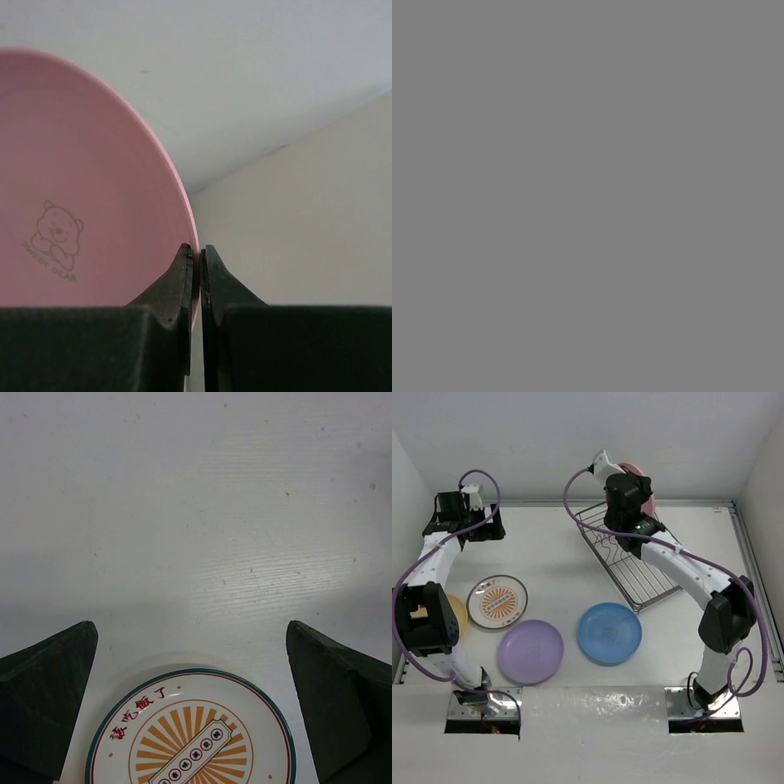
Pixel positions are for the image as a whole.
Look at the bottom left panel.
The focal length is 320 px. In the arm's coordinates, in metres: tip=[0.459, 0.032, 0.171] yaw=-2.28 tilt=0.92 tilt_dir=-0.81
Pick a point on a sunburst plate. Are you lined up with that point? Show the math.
Sunburst plate: pixel (191, 739)
Going straight down, the gripper lands at: (173, 614)
Error right in the picture: about 0.017 m
Error up in the picture: about -0.123 m
Picture right, in the arm's axes = (cos(yaw), sin(yaw)) = (cos(-2.28), sin(-2.28)) = (-0.651, -0.759)
Picture up, in the arm's axes = (-sin(yaw), cos(yaw)) = (0.759, -0.651)
Move = error right * picture right + error up * picture up = 0.017 * (-0.651, -0.759) + (-0.123) * (0.759, -0.651) = (-0.104, 0.067) m
Target = tip + move = (0.459, 0.032) + (-0.104, 0.067) = (0.355, 0.099) m
Length of the move = sqrt((-0.104)^2 + 0.067^2) = 0.124 m
Lined up (within 0.02 m)? 0.124 >= 0.02, so no
